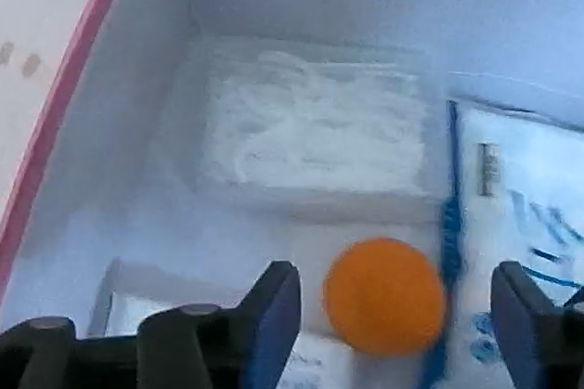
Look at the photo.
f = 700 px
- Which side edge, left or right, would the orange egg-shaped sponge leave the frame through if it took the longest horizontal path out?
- Left.
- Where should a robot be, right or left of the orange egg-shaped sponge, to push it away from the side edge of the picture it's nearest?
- Right.
